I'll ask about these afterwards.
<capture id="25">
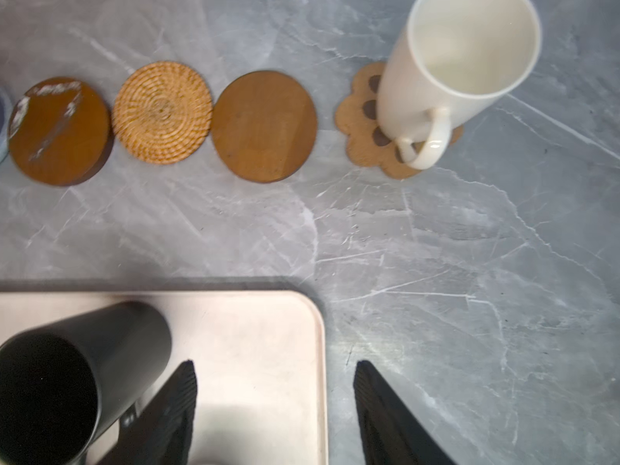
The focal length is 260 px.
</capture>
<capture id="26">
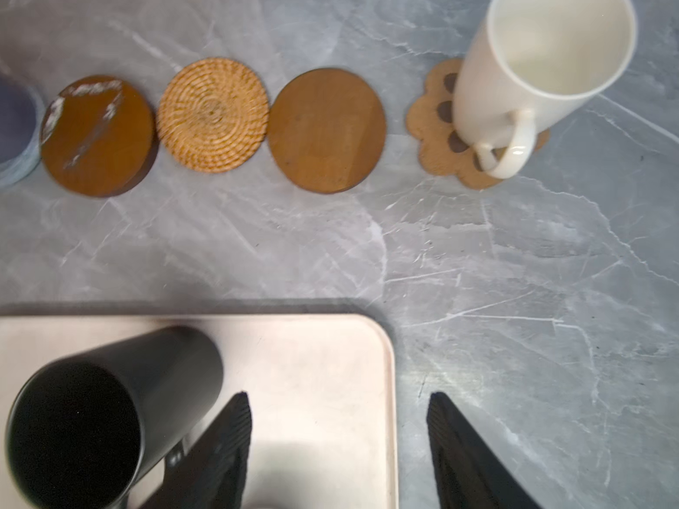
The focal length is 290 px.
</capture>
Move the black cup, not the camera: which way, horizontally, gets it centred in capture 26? right
